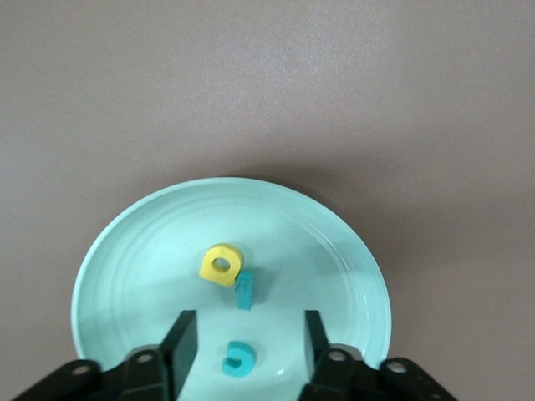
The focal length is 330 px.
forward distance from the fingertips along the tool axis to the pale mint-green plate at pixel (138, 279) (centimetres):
4.9
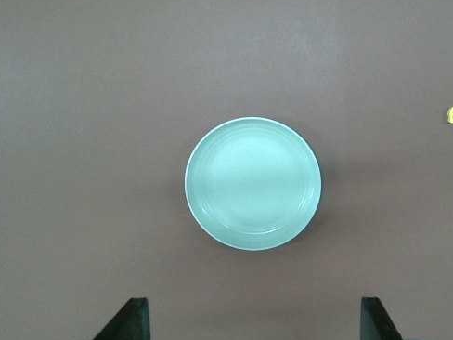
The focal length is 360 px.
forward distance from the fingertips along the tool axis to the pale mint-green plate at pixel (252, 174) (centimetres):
37.7
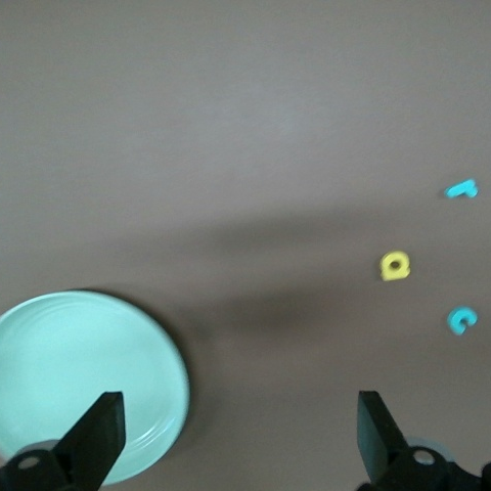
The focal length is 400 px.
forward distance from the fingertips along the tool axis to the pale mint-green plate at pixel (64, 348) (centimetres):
21.4
